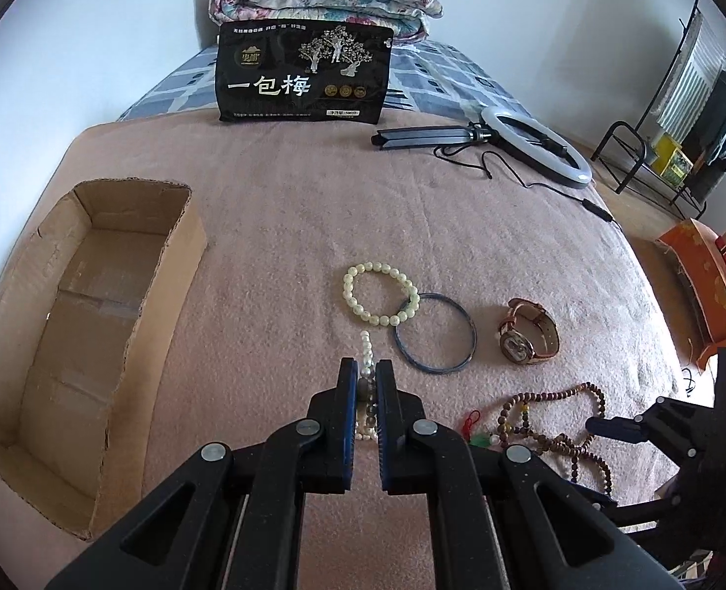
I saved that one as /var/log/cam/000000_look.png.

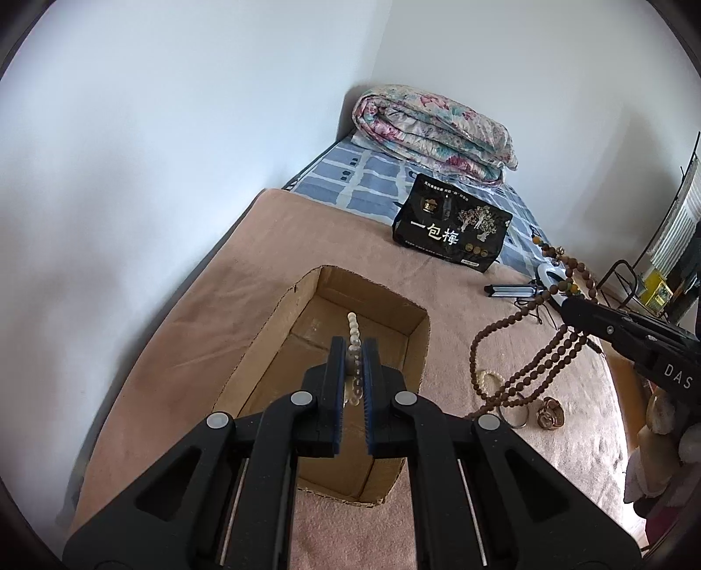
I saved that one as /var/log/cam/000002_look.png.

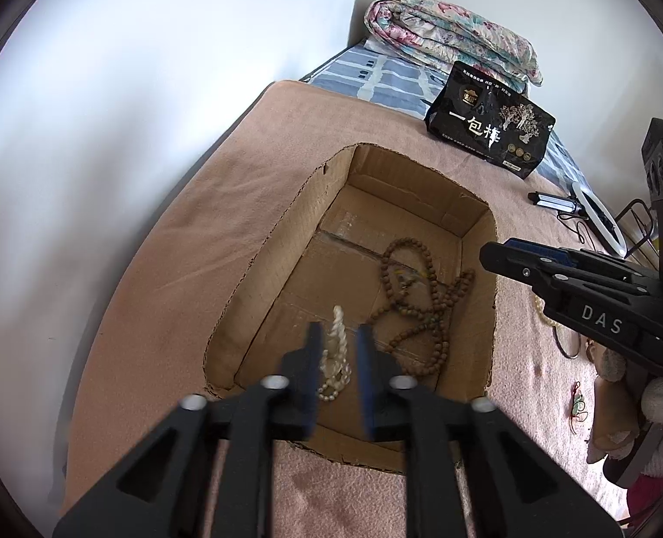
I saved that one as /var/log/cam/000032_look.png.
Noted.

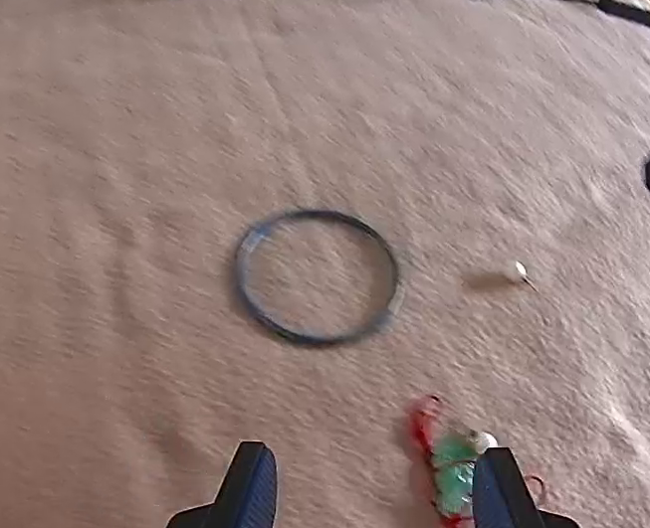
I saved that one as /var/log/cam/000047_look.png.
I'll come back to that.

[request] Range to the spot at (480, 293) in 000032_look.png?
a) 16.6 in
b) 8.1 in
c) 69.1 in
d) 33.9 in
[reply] b
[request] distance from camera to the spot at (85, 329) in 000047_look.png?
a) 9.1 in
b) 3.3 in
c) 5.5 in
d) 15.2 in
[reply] a
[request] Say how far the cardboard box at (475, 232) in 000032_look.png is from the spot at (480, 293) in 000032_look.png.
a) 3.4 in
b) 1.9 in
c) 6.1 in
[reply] a
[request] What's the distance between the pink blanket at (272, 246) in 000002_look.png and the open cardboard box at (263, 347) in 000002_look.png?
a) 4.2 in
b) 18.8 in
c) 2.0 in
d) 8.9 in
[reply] d
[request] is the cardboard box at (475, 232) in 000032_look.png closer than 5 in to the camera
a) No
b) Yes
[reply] a
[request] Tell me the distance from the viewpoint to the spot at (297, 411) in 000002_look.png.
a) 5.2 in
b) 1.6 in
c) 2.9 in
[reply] c
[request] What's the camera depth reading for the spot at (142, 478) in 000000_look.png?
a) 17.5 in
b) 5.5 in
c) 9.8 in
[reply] b
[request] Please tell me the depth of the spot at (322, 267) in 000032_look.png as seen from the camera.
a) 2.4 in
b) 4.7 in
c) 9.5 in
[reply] c
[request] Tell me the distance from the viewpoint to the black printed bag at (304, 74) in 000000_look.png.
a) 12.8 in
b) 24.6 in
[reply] a
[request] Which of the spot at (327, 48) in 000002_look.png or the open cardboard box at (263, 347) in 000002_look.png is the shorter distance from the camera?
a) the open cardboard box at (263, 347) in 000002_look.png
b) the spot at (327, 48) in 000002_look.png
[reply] a
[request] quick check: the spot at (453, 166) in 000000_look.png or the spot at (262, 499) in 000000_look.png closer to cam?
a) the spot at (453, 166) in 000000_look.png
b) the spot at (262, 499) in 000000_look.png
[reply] b
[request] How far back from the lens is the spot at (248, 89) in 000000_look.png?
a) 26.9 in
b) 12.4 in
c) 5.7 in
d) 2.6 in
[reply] b
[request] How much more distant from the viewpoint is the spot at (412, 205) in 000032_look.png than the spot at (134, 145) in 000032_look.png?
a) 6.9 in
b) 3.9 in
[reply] b
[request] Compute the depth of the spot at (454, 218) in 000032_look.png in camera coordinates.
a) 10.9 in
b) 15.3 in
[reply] a
